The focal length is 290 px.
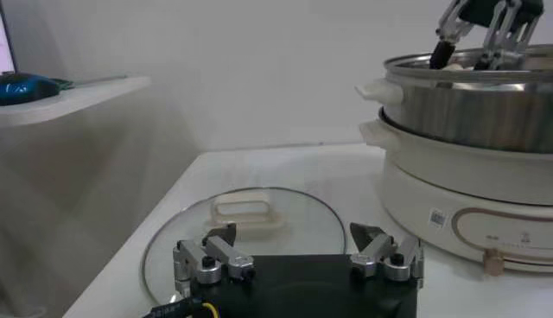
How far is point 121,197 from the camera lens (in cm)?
82.7

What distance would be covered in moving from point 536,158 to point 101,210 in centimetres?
97.1

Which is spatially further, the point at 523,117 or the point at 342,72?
the point at 342,72

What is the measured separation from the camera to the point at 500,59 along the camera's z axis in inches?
13.25

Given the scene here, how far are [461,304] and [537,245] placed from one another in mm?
95

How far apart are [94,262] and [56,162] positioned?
0.350 m

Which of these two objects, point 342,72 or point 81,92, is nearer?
point 81,92

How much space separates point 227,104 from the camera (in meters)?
0.714

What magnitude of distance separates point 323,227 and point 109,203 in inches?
27.73

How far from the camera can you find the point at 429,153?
1.042 ft

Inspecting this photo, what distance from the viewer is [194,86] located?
2.295 ft

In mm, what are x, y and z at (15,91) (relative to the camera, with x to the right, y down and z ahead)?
(-342, -95, 371)

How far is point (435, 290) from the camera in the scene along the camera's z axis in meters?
0.298

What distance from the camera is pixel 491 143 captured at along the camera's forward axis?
0.267 metres

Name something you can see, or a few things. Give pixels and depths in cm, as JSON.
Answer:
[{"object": "lid", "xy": [251, 216], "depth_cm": 39.3}]

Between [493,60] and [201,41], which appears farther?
[201,41]

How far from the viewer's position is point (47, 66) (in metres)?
0.696

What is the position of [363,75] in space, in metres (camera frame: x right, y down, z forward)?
(0.204, -0.207, 0.669)
